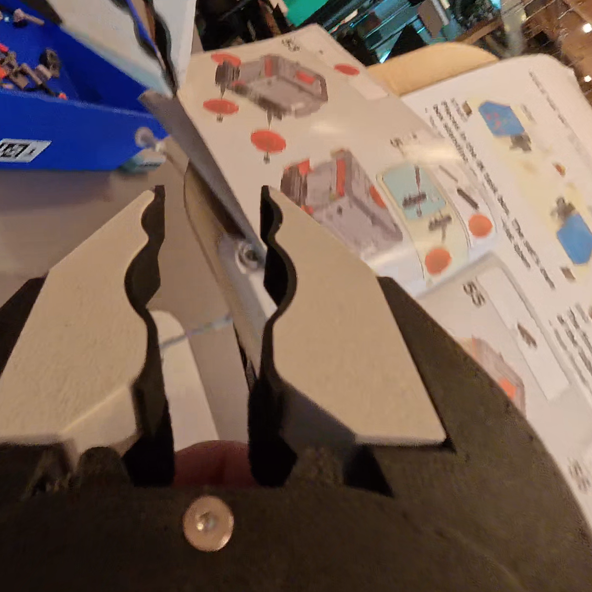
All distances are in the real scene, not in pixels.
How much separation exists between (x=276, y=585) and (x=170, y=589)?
11mm

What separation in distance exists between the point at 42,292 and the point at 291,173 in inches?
5.74

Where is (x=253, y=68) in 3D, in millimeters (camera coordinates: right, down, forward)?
(-24, -132, 226)

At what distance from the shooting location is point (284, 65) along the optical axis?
232mm

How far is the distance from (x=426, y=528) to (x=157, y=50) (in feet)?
0.604

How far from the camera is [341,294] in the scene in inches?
3.68

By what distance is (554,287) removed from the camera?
26.3cm

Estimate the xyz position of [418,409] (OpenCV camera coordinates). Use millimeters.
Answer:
(18, 17, 75)

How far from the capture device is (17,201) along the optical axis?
28.4cm

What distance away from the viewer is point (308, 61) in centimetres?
23.8

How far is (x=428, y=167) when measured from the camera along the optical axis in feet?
0.748

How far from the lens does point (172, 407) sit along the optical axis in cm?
35.0

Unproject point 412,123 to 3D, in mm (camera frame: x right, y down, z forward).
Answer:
(62, -97, 236)

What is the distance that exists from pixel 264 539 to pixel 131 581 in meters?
0.015

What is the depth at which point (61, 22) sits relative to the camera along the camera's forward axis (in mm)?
127

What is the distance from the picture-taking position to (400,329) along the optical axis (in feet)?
0.288
